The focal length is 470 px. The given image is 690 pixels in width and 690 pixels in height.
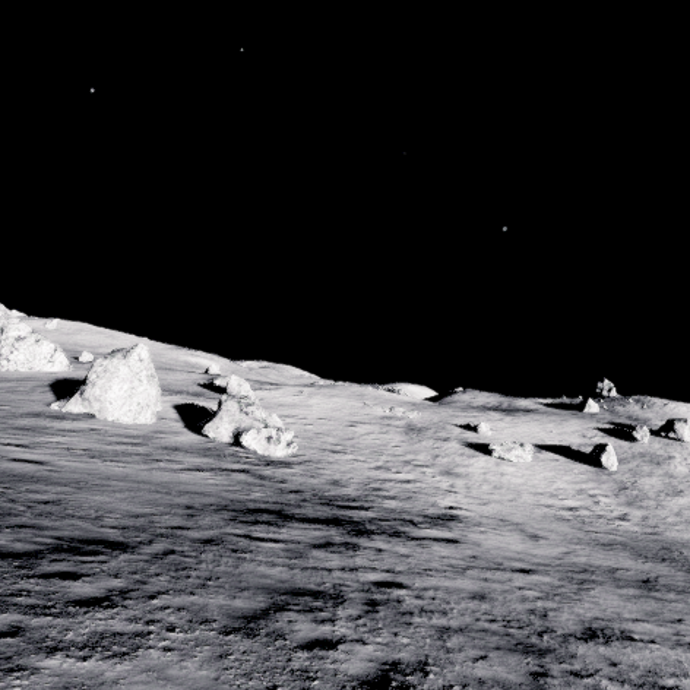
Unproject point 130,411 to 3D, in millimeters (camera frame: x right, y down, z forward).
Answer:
(-12368, 3889, 26857)

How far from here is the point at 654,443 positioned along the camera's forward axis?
1958 inches

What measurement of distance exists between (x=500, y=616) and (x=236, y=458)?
16.0 metres

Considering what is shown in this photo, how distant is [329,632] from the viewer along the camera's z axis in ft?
24.1

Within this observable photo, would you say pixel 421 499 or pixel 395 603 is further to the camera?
pixel 421 499

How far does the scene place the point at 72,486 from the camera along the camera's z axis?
13222 millimetres

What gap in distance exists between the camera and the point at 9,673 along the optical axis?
4.76 metres

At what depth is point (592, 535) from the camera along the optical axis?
24208 mm

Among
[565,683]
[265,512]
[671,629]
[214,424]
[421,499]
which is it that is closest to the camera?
[565,683]

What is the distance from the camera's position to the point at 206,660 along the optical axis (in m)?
5.83

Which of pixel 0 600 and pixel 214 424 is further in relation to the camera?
pixel 214 424

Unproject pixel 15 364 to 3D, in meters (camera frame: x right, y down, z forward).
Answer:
(-31.42, 1.98, 43.87)

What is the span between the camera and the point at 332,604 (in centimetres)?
850

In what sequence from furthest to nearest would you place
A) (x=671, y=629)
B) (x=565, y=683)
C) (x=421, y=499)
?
(x=421, y=499) > (x=671, y=629) > (x=565, y=683)

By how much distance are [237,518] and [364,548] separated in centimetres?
365

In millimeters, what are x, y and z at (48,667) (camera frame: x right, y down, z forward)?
(-3116, 3394, 5003)

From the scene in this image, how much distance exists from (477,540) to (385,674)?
11917 millimetres

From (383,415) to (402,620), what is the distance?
38915mm

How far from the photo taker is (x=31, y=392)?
32.3m

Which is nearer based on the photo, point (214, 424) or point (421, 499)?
point (421, 499)

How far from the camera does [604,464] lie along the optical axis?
3975cm

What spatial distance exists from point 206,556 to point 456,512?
15.6m

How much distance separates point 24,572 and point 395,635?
586 cm
